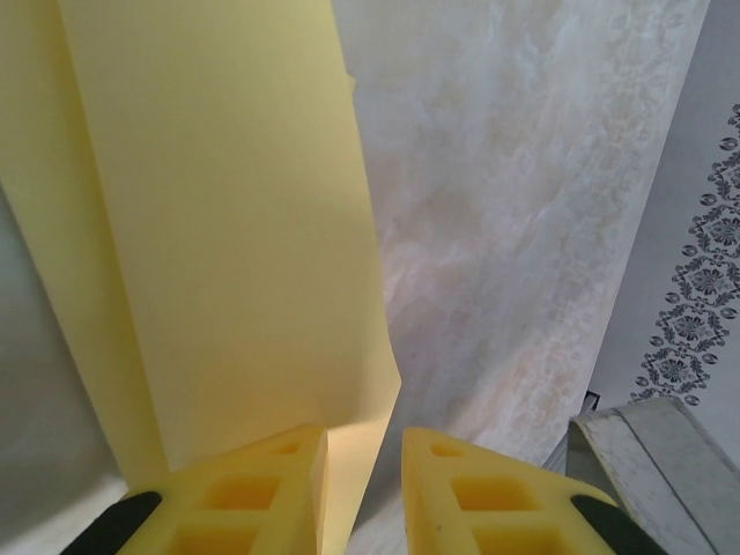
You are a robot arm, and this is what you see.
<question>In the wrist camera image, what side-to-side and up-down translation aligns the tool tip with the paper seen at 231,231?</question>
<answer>The planar move that aligns the end effector with the paper seen at 231,231 is 2.6 cm left and 4.2 cm up.</answer>
